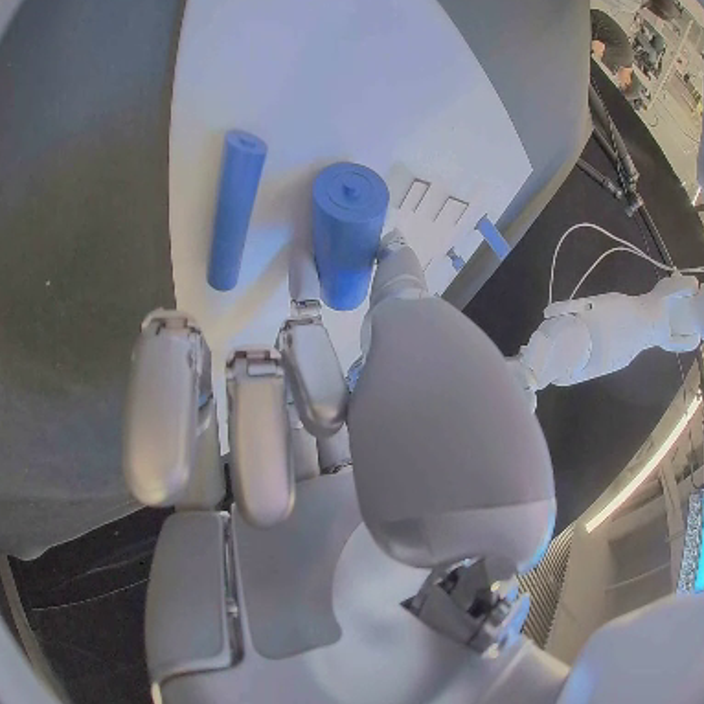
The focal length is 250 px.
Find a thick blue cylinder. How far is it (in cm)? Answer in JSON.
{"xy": [243, 151], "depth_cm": 6.4}
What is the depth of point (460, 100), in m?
0.12
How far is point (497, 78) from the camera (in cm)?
11.6
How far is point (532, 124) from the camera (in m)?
0.18
